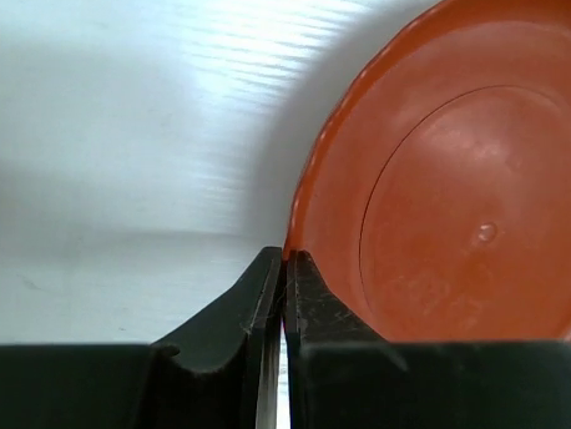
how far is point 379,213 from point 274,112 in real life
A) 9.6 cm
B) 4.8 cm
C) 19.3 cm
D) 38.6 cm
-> B) 4.8 cm
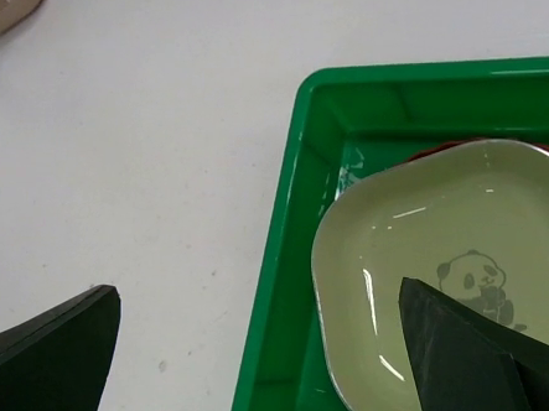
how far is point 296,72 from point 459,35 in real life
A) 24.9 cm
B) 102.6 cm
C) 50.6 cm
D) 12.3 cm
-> D) 12.3 cm
